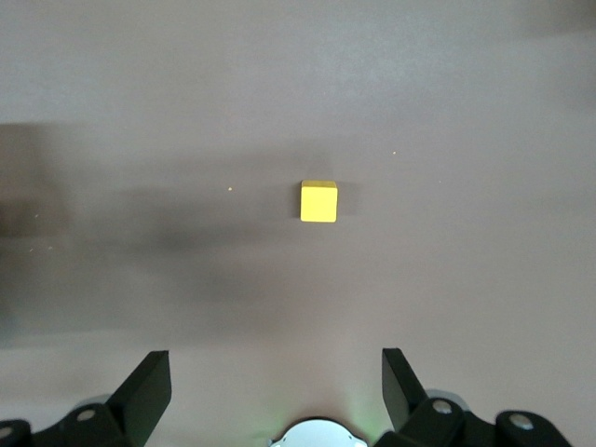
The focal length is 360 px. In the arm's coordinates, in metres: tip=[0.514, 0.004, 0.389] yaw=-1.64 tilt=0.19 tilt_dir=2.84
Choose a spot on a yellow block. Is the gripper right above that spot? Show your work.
Yellow block: at (318, 201)
Going straight down, the gripper lands at: (301, 192)
Error right in the picture ≈ 0.024 m
Error up in the picture ≈ -0.012 m
Picture right, in the arm's axes = (cos(yaw), sin(yaw)) = (cos(-1.64), sin(-1.64)) = (-0.069, -0.998)
Picture up, in the arm's axes = (-sin(yaw), cos(yaw)) = (0.998, -0.069)
Move = error right * picture right + error up * picture up = 0.024 * (-0.069, -0.998) + (-0.012) * (0.998, -0.069) = (-0.014, -0.023) m
Goal = tip + move = (0.514, 0.004) + (-0.014, -0.023) = (0.500, -0.019) m
Length of the move = sqrt((-0.014)^2 + (-0.023)^2) = 0.027 m
Lined up (within 0.02 m)? 0.027 >= 0.02, so no
